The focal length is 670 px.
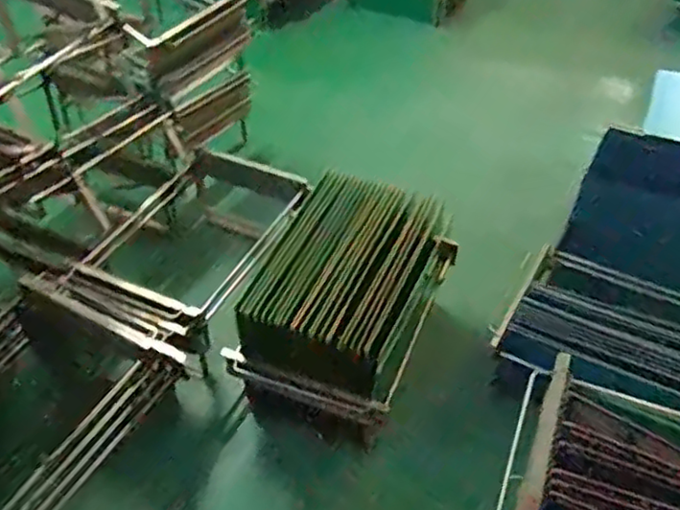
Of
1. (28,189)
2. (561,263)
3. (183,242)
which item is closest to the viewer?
(28,189)

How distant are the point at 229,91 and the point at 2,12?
77.9 centimetres

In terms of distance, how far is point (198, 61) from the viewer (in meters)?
2.30

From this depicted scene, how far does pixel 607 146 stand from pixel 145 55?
61.37 inches

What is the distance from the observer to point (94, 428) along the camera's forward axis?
1521 millimetres

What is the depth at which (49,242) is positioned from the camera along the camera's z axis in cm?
210.9

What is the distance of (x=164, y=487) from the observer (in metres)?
1.72

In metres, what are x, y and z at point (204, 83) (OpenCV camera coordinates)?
(-0.484, -0.613, 2.396)

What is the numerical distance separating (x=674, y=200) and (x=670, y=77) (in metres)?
0.69

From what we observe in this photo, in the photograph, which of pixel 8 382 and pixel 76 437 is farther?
pixel 8 382

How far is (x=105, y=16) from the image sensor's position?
2013mm

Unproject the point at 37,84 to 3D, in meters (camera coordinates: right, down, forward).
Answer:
(-1.070, -0.603, 2.371)

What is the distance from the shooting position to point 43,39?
217.6 centimetres

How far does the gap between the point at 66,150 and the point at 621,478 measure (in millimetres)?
1792

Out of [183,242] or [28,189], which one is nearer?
[28,189]

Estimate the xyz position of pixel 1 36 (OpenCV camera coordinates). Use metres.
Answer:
(-1.046, -0.674, 2.068)

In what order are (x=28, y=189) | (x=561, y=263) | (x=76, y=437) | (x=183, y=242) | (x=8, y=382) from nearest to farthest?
(x=76, y=437), (x=8, y=382), (x=28, y=189), (x=561, y=263), (x=183, y=242)

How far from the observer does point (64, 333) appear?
175.4 cm

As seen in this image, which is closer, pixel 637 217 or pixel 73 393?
pixel 73 393

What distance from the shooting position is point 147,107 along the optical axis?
221.4cm

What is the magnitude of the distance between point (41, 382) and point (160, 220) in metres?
0.84

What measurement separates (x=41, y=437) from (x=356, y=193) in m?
1.01

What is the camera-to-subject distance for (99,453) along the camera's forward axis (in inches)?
62.83
